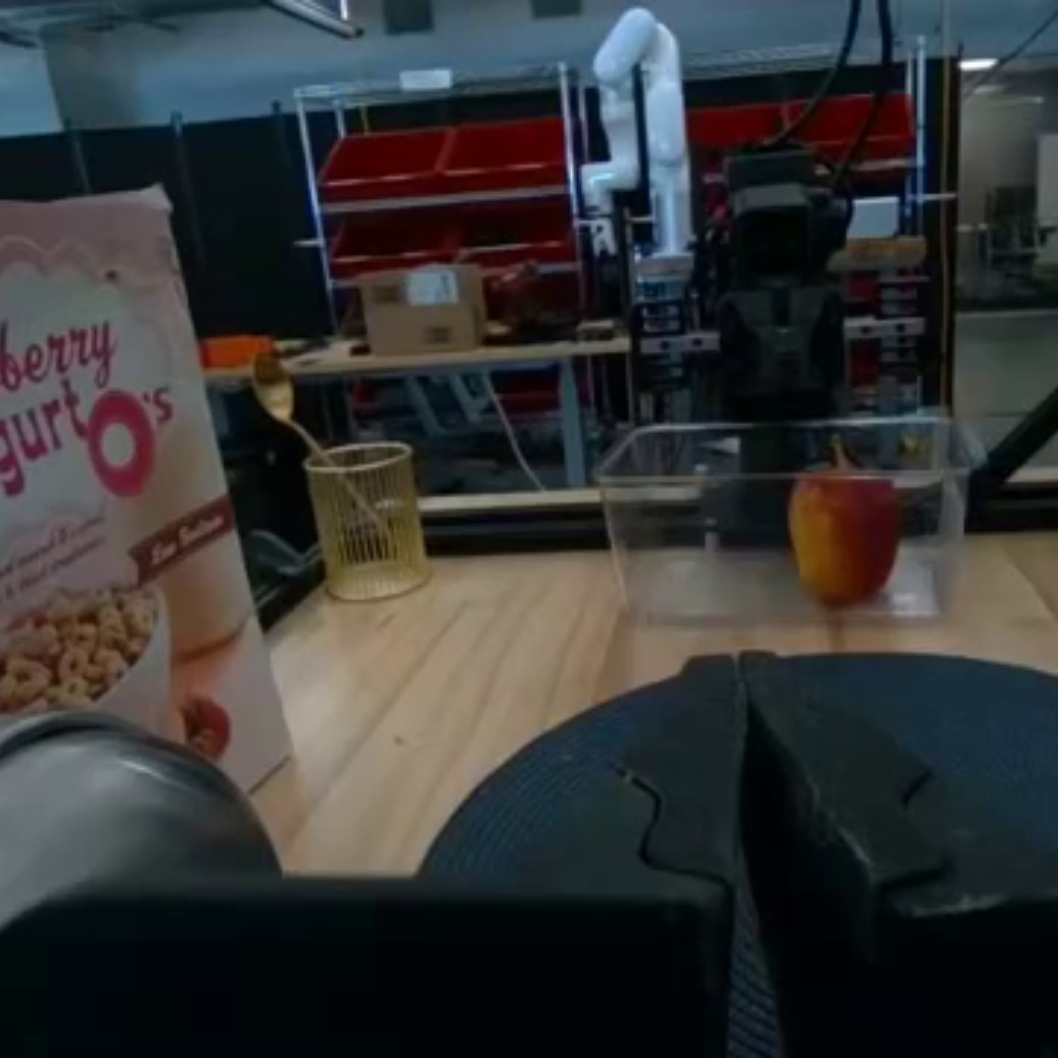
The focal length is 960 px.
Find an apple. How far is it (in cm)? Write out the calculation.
Position in the image: (844, 509)
Opposite edges: (792, 527), (897, 527)
Size in the image = 897 − 792 = 105 px
True size ≈ 6.5 cm
Depth = focal length × true size / size in the image = 960 × 6.5 / 105 = 59.4 cm
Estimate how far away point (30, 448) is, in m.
0.352
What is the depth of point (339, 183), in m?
4.427
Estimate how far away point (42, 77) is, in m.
4.524
